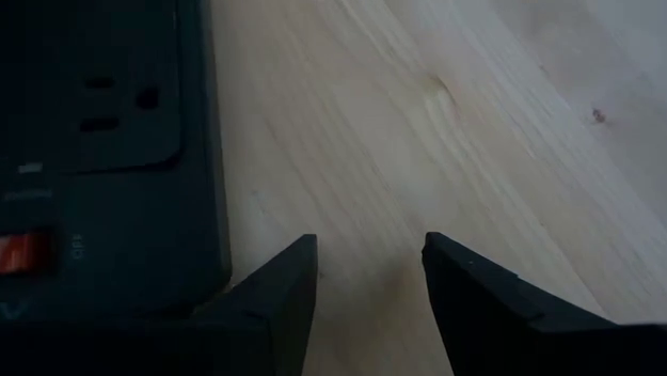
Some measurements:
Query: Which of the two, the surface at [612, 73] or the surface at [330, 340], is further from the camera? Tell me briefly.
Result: The surface at [612, 73] is further away.
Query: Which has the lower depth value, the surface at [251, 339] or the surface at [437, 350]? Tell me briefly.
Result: The closer one is the surface at [251, 339].
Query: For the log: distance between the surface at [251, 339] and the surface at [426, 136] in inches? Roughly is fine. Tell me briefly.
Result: I'd say 4 inches.
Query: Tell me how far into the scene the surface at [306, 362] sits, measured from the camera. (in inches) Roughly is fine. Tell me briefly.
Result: Its depth is about 4 inches.
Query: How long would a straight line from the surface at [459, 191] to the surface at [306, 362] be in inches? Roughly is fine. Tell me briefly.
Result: Best guess: 3 inches.
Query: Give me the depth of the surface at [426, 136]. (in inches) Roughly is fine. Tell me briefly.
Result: Around 5 inches.
